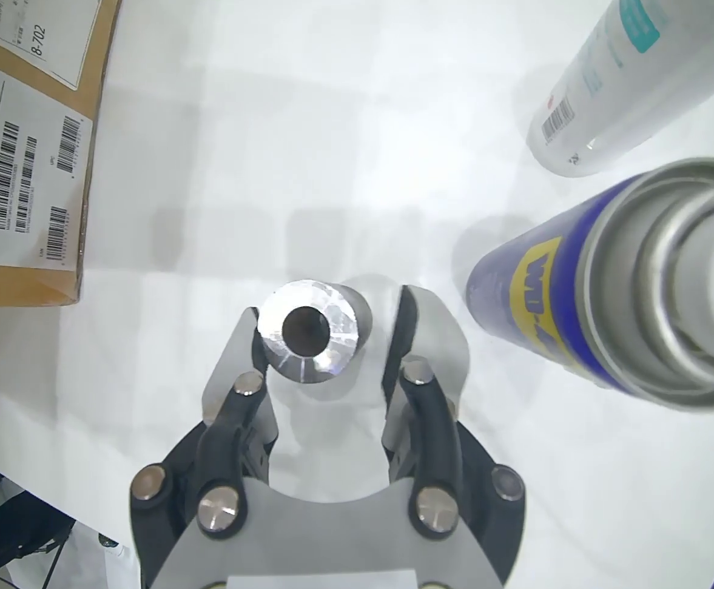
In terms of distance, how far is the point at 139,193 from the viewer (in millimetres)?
171

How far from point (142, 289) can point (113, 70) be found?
0.148 metres

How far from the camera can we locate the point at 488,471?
69mm

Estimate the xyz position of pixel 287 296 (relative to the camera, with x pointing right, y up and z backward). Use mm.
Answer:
(-23, -1, -98)

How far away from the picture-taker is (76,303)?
0.595 feet

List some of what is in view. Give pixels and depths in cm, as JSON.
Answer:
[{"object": "white bottle", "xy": [606, 91], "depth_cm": 8.4}, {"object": "silver cap", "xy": [313, 339], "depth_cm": 9.7}]

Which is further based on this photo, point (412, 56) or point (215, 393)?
point (412, 56)

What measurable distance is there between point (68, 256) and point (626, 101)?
0.919ft

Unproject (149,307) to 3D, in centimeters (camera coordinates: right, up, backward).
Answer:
(-12.7, -0.9, -17.2)

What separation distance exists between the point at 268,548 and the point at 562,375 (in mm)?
142

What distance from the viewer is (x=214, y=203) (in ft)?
0.535

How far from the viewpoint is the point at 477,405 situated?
5.68 inches

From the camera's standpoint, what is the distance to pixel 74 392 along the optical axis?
18.3cm

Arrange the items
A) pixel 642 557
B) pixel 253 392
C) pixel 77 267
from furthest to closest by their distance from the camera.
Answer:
pixel 77 267 > pixel 642 557 > pixel 253 392

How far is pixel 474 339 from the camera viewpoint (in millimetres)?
144

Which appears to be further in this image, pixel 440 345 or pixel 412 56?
pixel 412 56

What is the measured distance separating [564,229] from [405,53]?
135 mm

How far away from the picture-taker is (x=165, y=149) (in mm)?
167
